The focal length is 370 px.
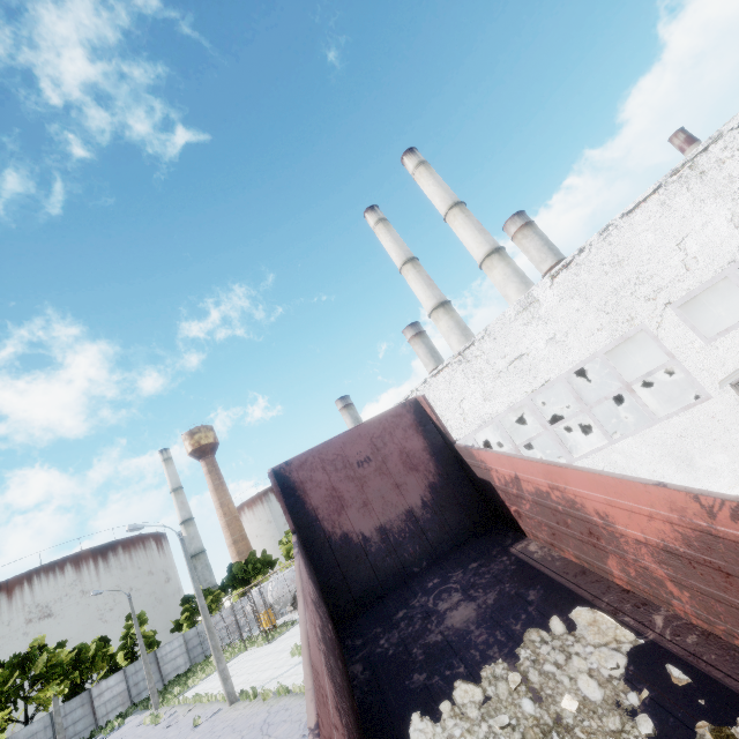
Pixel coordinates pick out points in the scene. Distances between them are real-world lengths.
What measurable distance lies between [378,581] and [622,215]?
36.9 feet

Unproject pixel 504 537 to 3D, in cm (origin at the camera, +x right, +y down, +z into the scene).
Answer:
(205, 255, 562)

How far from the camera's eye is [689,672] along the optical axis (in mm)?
2863

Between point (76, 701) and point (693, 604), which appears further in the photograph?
point (76, 701)

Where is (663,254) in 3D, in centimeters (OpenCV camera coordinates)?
(778, -304, 978)

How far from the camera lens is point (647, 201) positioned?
390 inches

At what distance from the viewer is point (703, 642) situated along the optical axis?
9.91 ft

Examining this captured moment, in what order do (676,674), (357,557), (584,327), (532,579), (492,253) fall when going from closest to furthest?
(676,674) → (532,579) → (357,557) → (584,327) → (492,253)

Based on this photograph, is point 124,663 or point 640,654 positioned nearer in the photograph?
point 640,654

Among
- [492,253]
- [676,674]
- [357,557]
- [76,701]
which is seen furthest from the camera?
[76,701]

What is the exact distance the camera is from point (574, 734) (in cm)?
278

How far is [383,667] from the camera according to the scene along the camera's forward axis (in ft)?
13.9

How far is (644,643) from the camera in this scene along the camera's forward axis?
3.22m

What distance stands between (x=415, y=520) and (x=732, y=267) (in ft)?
32.4

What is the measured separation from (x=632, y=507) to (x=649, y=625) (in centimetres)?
112

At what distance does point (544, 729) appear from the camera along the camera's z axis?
290 centimetres

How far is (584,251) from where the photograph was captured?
433 inches

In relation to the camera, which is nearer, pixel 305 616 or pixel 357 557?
pixel 305 616

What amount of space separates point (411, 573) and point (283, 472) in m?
2.64

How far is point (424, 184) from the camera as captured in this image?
36.4 metres

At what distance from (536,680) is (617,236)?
36.5 feet

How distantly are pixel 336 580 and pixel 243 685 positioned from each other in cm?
2238

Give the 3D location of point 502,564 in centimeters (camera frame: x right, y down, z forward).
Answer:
(182, 266, 504)
